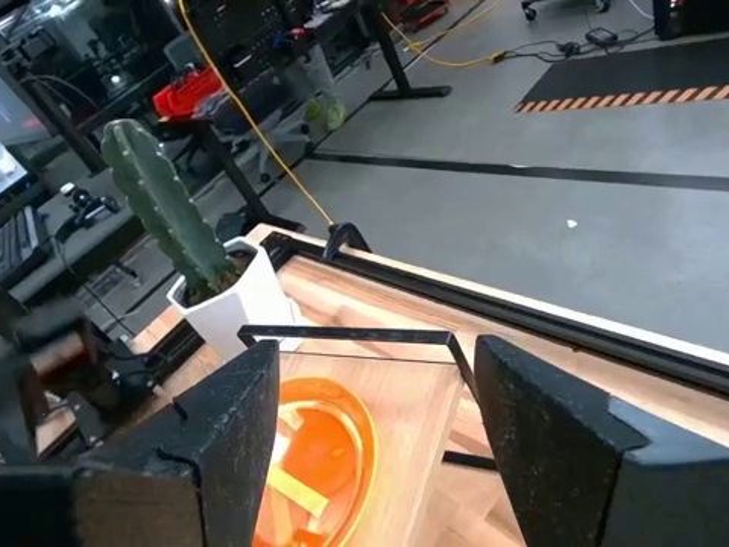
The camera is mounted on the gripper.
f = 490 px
Need depth of the point at 421,520 from the camera.
Options: 29 cm | 56 cm | 109 cm
29 cm
Depth to the point at 324,119, please.
Options: 1065 cm | 629 cm | 372 cm
372 cm
Camera-to-point at 687,25 range?
Options: 153 cm | 266 cm
266 cm
Estimate the camera's range to the point at 538,234.
Options: 199 cm | 129 cm | 474 cm | 307 cm
199 cm
Is the separation between the point at 66,167 and the camera under 720 cm?
Options: Yes | No
Yes
How much distance separates the camera from the point at 333,180?
Options: 148 cm | 1406 cm | 314 cm | 664 cm
314 cm
